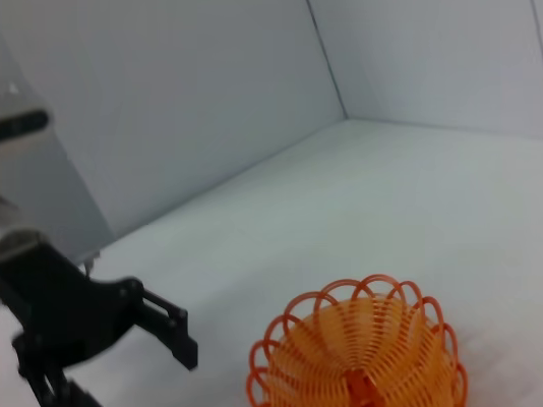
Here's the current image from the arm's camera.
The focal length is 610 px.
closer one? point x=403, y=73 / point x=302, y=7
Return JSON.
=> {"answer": "point x=403, y=73"}
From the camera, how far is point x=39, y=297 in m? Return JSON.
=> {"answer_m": 0.396}
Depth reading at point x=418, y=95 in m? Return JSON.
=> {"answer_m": 0.760}
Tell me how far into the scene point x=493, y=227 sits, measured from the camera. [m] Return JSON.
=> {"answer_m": 0.501}
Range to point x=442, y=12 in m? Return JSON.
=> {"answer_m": 0.658}
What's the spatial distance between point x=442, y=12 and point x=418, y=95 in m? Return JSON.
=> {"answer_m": 0.123}
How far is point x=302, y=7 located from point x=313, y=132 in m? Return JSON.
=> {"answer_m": 0.180}
